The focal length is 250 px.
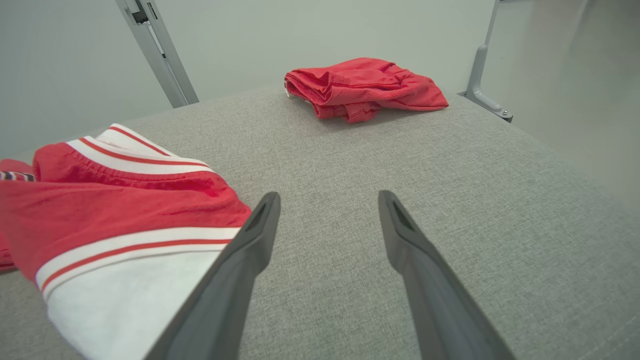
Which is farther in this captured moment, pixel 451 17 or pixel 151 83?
pixel 451 17

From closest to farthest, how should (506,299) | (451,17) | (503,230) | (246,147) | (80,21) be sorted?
(506,299) < (503,230) < (246,147) < (80,21) < (451,17)

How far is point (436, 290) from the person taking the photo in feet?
0.217

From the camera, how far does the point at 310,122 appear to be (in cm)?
29.3

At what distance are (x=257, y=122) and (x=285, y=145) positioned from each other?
0.224 feet

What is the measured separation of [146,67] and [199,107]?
35.5 centimetres

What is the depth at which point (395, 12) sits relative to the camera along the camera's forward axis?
0.672 meters

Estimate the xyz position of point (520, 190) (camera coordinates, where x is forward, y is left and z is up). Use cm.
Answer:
(20.0, -16.8, -0.9)

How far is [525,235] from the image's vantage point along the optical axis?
0.172 meters

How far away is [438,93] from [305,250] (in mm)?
255

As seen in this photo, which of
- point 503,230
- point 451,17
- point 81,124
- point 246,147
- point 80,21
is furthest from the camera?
point 451,17

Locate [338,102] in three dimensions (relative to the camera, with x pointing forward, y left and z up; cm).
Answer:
(25.0, -2.0, 7.8)

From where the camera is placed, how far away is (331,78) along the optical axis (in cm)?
24.3

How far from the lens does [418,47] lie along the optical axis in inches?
29.48

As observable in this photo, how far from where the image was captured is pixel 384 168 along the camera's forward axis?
0.744 feet

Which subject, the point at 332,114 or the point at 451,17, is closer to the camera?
the point at 332,114

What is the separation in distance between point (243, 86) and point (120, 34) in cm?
28.6

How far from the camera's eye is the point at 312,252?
6.81 inches

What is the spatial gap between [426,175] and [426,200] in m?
0.029

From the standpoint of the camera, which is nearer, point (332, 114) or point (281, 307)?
point (281, 307)

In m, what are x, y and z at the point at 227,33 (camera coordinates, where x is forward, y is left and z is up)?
(0.590, 0.221, 0.356)

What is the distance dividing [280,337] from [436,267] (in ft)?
0.364

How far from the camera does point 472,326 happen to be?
0.185 feet
